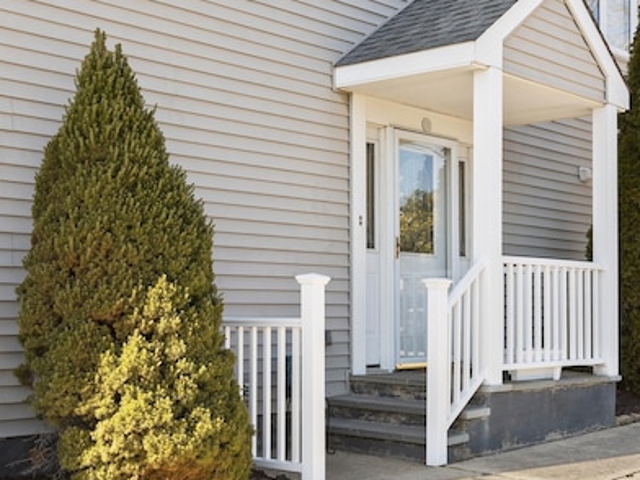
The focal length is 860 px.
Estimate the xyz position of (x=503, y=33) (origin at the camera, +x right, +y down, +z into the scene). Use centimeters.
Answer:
(128, -143, 605)

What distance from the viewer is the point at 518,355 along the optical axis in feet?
20.4

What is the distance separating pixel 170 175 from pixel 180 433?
1.33 m

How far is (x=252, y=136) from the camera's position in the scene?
6082 millimetres

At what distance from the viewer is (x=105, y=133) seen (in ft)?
14.4

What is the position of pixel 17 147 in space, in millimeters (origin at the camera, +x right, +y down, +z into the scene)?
(-1694, -513, 4921)

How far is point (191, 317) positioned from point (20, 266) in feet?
3.92

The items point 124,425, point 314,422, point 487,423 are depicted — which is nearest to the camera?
point 124,425

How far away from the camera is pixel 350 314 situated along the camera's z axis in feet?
21.9

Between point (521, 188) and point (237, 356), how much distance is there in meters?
4.37

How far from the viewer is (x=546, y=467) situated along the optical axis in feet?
17.7

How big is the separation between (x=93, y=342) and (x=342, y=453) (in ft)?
7.70

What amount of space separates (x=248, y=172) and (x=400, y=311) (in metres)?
1.87

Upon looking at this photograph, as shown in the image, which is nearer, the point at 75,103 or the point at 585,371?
the point at 75,103

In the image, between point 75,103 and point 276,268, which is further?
point 276,268

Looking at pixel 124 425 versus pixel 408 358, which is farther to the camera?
pixel 408 358

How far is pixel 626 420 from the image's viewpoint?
711 cm

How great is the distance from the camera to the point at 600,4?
31.5ft

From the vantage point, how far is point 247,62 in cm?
609

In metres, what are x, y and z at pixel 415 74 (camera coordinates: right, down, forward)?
(0.68, -1.17, 6.14)

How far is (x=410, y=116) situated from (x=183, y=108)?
228 cm

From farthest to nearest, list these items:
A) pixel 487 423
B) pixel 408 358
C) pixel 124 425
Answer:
pixel 408 358 > pixel 487 423 > pixel 124 425

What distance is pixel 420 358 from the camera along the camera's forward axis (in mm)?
7197
